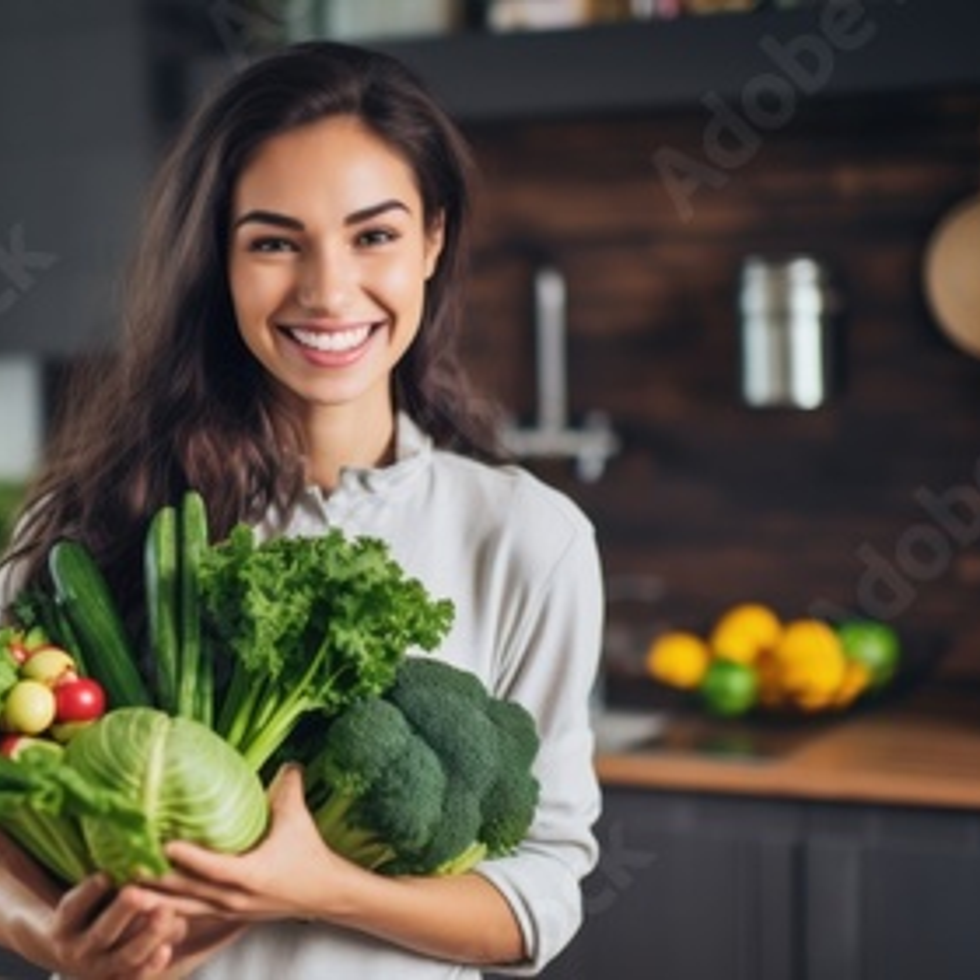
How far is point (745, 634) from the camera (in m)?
2.623
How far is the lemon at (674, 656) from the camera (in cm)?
263.3
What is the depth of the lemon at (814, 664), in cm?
251.2
